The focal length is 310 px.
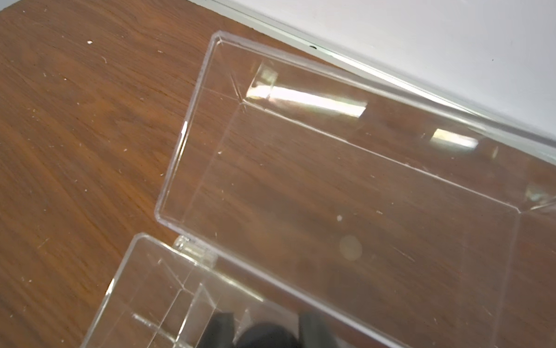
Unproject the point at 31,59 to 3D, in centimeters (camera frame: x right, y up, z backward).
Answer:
(-31.4, 13.6, -36.2)

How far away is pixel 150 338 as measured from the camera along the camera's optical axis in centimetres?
22.4

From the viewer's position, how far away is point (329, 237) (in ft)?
0.902

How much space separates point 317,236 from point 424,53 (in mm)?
225

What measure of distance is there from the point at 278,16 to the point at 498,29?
0.245m

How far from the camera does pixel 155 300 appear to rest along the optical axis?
0.780 ft

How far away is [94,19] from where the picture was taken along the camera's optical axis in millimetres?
411

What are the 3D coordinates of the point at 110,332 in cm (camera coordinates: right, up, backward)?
(-12.2, -10.7, -22.4)

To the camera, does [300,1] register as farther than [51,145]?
Yes

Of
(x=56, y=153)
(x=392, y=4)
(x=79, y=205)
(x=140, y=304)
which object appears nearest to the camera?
(x=140, y=304)

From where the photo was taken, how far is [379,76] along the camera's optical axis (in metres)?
0.387

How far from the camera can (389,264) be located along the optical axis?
10.50 inches

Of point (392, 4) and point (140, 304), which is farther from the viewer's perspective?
point (392, 4)

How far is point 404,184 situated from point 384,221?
4.4cm

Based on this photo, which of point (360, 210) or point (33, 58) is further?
point (33, 58)

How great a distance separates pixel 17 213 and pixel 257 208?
0.705 feet

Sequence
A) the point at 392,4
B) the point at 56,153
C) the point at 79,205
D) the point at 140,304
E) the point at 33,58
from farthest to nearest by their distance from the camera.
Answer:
the point at 33,58 → the point at 392,4 → the point at 56,153 → the point at 79,205 → the point at 140,304

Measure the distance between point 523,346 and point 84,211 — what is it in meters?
0.356

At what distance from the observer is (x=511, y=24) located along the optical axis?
0.951 feet

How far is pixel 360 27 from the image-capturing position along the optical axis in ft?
1.196

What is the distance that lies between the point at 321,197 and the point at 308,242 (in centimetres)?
4.3

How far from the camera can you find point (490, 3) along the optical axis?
0.287 m

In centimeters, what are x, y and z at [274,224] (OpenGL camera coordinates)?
(-0.4, -4.1, -27.8)
